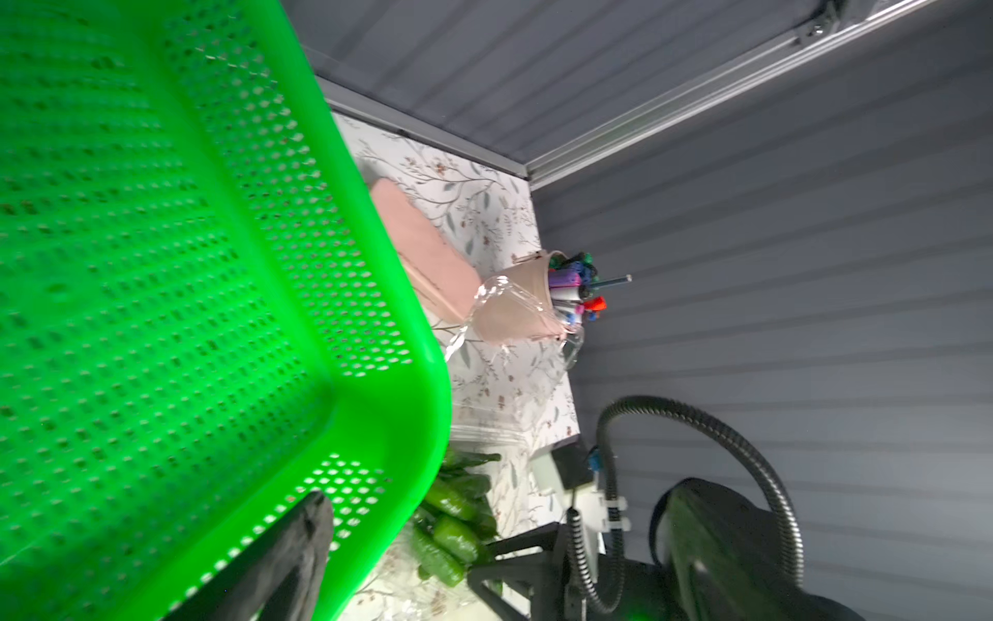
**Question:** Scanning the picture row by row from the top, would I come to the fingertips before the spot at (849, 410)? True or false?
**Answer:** false

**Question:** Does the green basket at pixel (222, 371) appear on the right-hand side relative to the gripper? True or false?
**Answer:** false

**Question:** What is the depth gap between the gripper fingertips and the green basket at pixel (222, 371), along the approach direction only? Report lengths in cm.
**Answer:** 12.3 centimeters

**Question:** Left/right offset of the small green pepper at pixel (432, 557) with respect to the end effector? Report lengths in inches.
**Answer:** left by 2.3 inches

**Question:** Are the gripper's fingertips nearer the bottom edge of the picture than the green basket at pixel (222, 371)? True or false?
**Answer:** true

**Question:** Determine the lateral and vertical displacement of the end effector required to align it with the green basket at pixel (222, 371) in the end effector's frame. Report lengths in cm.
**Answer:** left by 17.8 centimeters / down by 4.8 centimeters

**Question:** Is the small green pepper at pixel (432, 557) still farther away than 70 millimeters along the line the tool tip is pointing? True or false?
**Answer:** true

